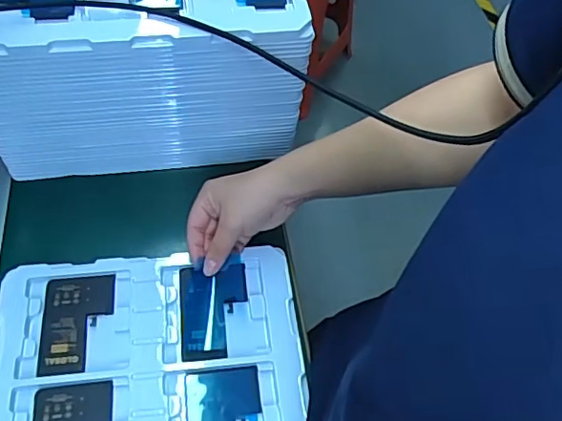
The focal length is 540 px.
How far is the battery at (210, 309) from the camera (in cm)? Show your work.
Edge pixels: (200, 269), (202, 360)
True size: about 8.8 cm
Apparent size = sqrt((202 - 200)^2 + (360 - 269)^2) = 91 px
Depth = focal length * true size / apparent size = 540 * 8.8 / 91 = 52.2 cm
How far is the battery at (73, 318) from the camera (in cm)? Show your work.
Edge pixels: (80, 276), (72, 373)
True size: about 9.4 cm
Apparent size = sqrt((80 - 72)^2 + (373 - 276)^2) = 97 px
Depth = focal length * true size / apparent size = 540 * 9.4 / 97 = 52.3 cm
